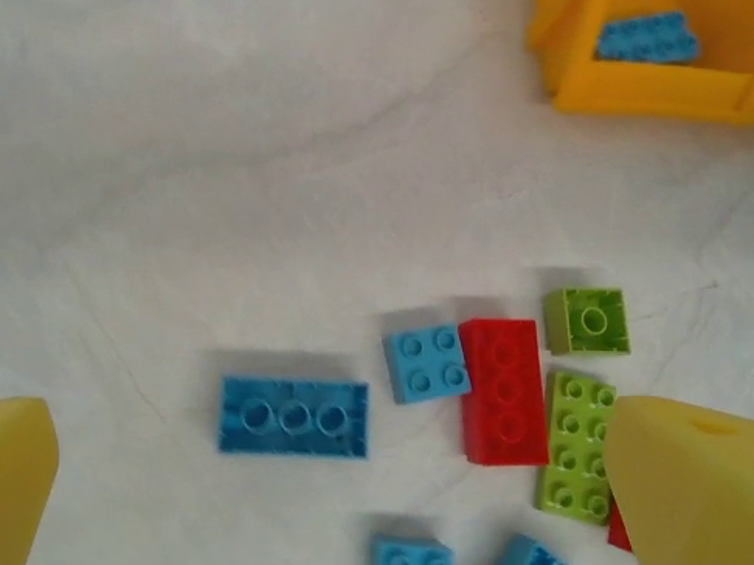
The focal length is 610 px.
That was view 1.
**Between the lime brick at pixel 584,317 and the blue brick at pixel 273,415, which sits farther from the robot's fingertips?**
lime brick

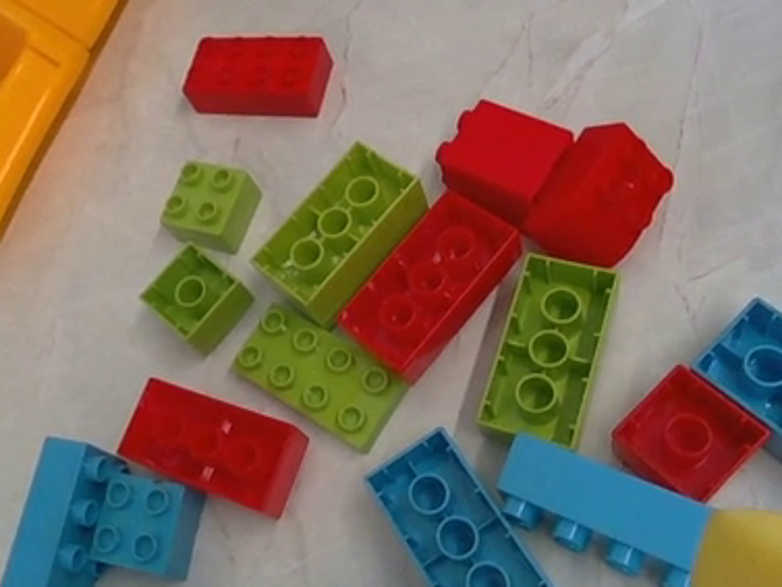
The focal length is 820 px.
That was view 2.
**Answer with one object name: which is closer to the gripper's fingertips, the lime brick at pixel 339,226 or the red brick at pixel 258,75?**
lime brick

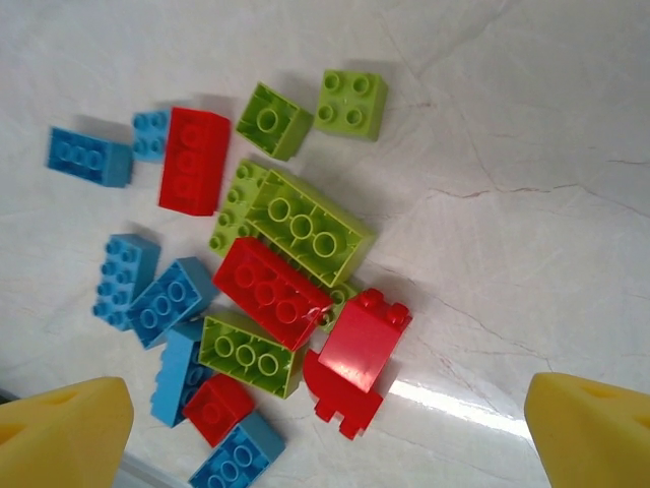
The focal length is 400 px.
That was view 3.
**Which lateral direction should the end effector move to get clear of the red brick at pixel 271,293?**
right

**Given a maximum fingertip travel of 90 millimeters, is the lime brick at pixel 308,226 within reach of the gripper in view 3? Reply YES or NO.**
NO

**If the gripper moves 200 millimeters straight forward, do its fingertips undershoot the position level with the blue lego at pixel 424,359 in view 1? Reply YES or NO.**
NO

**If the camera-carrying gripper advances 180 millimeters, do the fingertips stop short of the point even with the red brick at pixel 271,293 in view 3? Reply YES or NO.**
NO

